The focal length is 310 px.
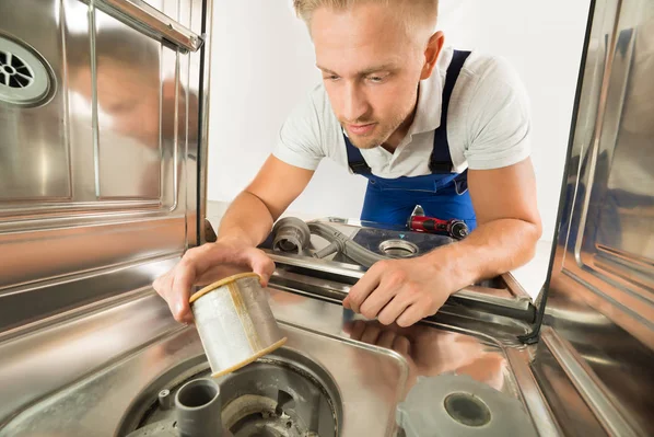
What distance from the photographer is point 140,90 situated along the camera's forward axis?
54cm

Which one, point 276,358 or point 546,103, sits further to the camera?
point 546,103

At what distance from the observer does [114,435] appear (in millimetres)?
301

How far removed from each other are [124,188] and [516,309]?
2.27 ft

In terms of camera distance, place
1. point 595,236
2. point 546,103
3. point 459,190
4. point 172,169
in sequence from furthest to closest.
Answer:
1. point 546,103
2. point 459,190
3. point 172,169
4. point 595,236

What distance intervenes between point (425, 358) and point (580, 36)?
1.96 metres

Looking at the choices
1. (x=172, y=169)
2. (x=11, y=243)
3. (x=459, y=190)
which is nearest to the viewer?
(x=11, y=243)

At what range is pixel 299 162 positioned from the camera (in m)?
1.08

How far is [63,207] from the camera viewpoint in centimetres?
46

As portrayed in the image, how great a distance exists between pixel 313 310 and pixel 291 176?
2.07ft

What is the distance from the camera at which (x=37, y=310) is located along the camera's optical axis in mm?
445

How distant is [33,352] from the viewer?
0.40m

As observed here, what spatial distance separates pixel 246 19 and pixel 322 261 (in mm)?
1848

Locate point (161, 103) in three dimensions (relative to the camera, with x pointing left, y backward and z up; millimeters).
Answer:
(304, -573, 211)

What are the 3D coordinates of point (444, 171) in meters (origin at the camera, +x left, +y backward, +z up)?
(-0.39, -1.04, 0.16)

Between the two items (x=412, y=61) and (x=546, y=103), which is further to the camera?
(x=546, y=103)

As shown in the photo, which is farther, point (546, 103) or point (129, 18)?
point (546, 103)

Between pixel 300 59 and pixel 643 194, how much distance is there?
1.96 meters

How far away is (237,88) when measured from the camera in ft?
6.77

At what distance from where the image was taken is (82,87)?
46 centimetres

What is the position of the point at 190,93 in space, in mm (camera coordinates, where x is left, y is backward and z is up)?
(265, -608, 243)

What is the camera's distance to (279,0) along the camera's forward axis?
1.81m

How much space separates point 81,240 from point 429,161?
908mm
